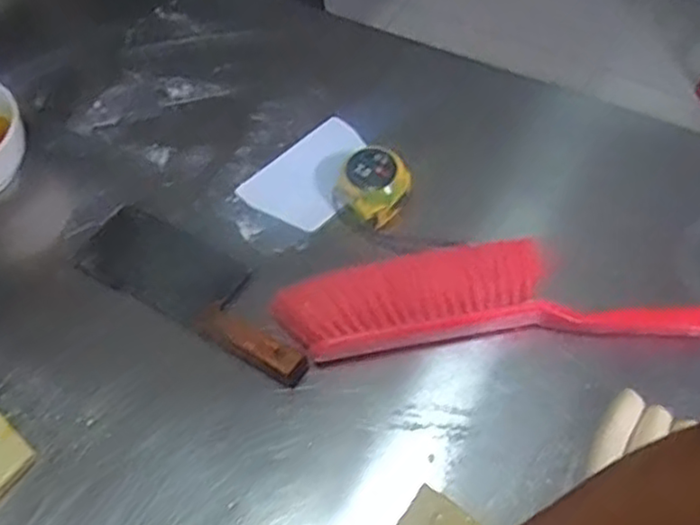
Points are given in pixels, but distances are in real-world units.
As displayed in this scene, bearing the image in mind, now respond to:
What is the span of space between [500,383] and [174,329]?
31.2 cm

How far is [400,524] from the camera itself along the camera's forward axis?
0.579 meters

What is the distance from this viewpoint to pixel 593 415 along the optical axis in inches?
24.72

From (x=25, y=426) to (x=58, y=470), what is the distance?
5.5 centimetres

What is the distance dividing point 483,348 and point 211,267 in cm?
28.3

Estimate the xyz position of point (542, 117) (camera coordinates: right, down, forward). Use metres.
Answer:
(0.233, -0.175, 0.853)

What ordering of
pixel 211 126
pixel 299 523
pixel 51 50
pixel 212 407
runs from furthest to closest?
pixel 51 50
pixel 211 126
pixel 212 407
pixel 299 523

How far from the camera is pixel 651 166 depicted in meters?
0.817

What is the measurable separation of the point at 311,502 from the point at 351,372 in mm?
124

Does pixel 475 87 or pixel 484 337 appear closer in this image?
pixel 484 337

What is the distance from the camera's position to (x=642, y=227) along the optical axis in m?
0.850

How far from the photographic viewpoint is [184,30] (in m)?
0.935

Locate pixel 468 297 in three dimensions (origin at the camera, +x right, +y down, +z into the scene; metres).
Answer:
(0.110, 0.032, 0.654)

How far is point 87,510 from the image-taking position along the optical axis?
60.3cm

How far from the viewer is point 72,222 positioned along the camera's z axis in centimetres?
77.7

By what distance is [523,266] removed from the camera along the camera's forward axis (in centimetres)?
65.0

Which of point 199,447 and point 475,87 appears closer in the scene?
point 199,447

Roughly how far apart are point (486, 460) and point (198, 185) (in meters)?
0.427

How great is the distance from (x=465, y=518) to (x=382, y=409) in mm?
117

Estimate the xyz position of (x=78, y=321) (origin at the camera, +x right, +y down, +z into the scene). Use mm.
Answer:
(-269, 58, 698)

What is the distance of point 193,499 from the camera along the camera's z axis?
23.76 inches

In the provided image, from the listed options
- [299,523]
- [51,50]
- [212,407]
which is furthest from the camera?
[51,50]

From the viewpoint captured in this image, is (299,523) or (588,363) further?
(588,363)
